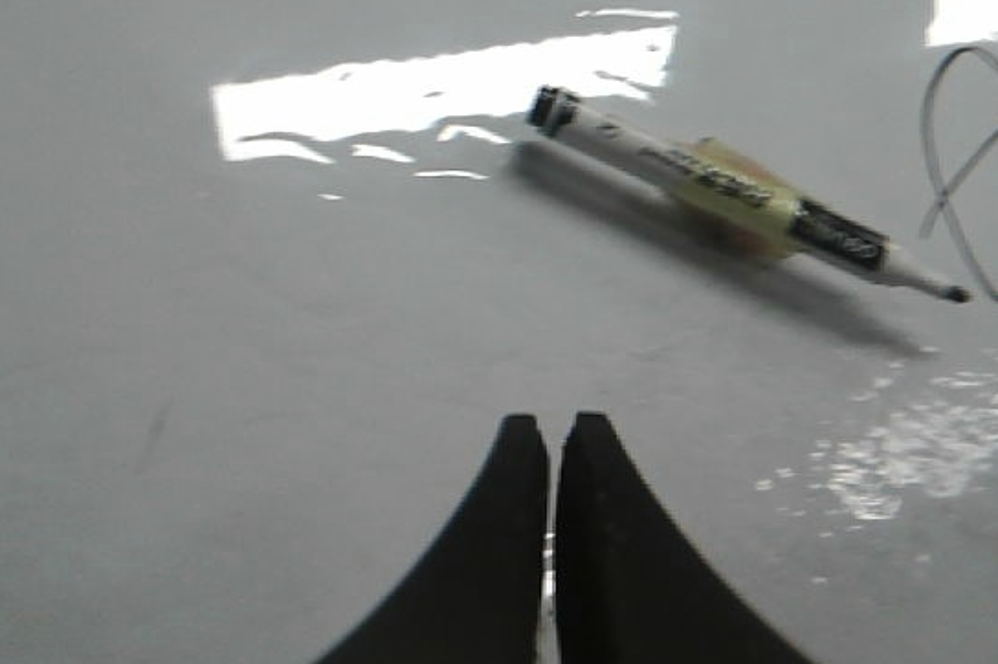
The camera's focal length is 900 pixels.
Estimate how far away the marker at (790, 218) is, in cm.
26.2
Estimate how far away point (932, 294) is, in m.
0.265
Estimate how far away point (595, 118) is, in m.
0.256
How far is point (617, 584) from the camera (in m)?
0.076
